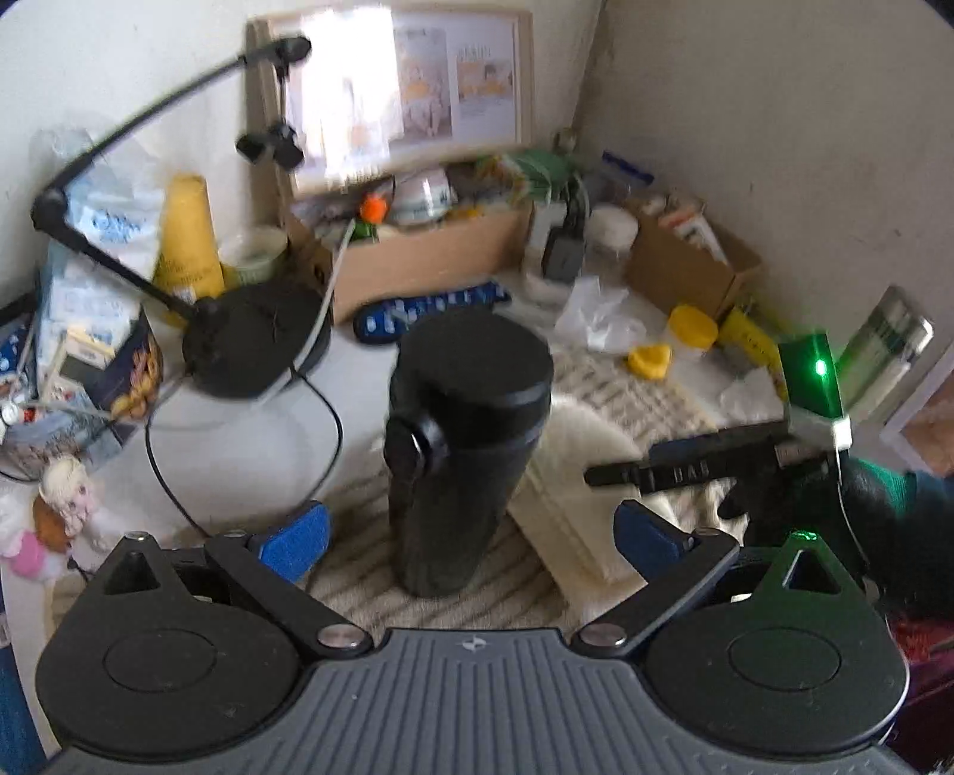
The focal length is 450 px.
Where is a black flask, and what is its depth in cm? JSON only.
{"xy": [462, 453], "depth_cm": 15.0}
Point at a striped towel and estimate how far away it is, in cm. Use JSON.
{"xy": [632, 394], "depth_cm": 44.9}
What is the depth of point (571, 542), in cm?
29.8
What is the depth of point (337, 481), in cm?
33.3
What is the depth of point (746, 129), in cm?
45.0
